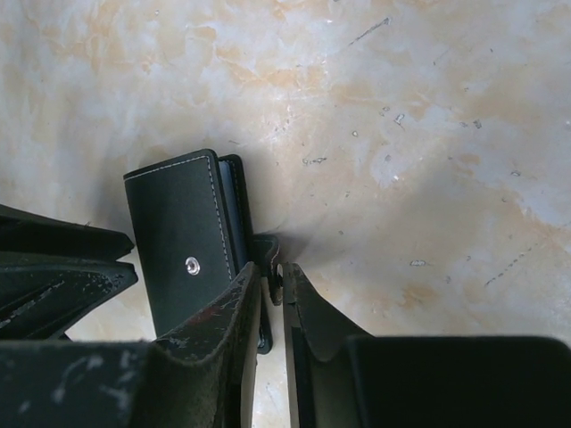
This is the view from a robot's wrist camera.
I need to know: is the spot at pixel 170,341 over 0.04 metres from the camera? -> yes
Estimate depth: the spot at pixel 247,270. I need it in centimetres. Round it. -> 13 centimetres, roughly.
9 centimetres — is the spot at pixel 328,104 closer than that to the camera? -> no
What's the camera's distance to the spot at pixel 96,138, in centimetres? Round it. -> About 24 centimetres from the camera.
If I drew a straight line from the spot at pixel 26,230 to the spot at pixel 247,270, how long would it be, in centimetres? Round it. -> I get 15 centimetres.
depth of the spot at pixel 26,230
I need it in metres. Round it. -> The spot at pixel 26,230 sits about 0.21 metres away.
